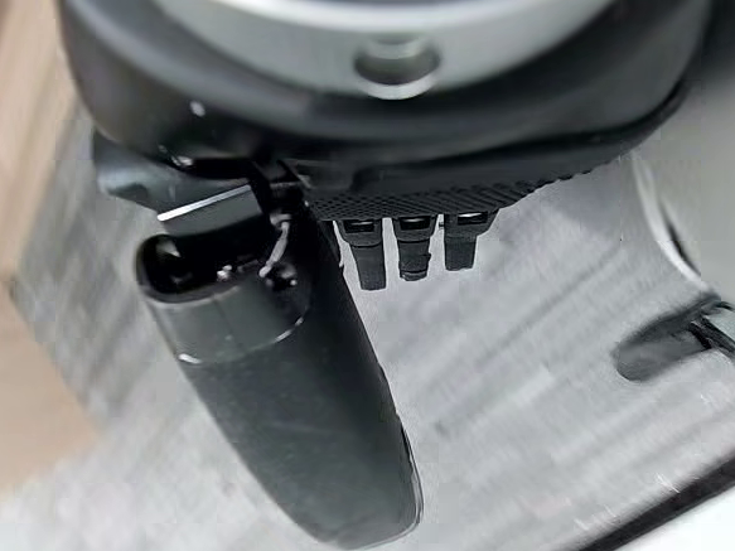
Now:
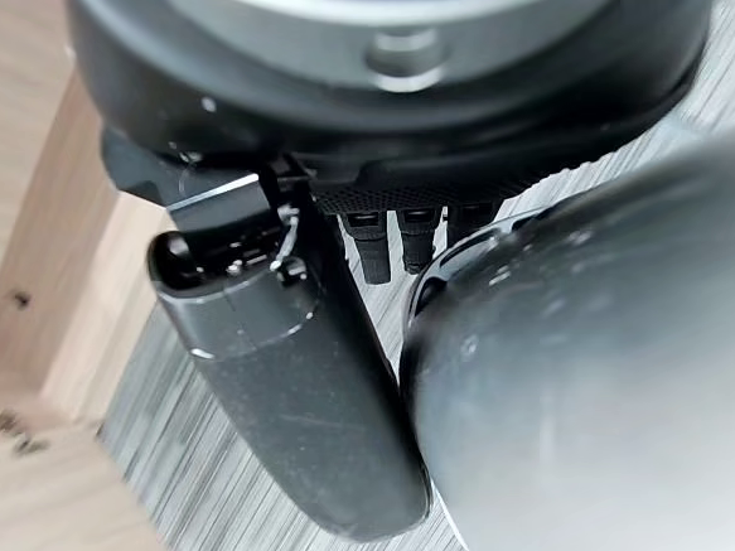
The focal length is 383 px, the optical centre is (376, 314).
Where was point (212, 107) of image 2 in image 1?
on the gripper
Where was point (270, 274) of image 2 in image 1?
moved
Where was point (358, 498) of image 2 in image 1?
moved
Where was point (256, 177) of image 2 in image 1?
moved
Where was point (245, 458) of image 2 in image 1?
[138, 332]
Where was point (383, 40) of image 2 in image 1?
moved
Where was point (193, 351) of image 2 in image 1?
on the gripper
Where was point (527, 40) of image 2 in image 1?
moved
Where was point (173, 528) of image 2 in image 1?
[80, 378]
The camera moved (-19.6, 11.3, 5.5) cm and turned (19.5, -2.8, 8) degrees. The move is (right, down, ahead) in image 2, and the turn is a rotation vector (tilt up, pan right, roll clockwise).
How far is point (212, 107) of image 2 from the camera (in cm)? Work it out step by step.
Same point in image 1: it moves with the camera, so can't triangulate
Depth by eye: about 4.6 cm
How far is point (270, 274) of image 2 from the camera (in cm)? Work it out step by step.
Same point in image 1: it moved, so can't triangulate
Depth by eye: about 5.5 cm
